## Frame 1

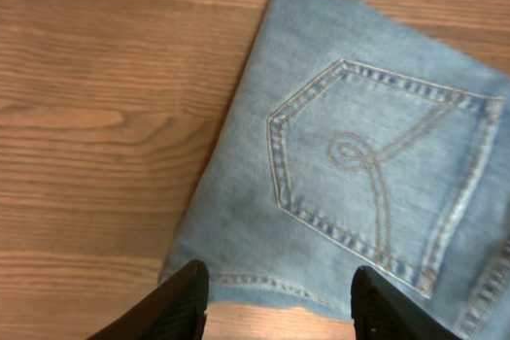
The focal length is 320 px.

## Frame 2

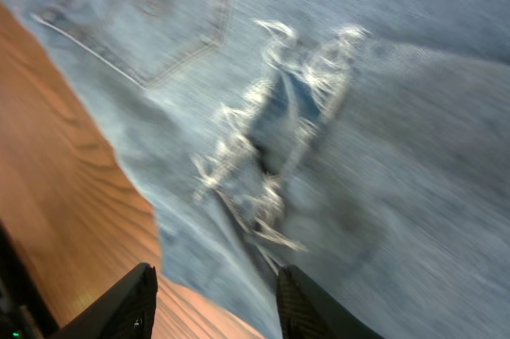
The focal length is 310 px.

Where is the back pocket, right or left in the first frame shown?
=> Right.
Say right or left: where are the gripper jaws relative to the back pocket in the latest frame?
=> Right.
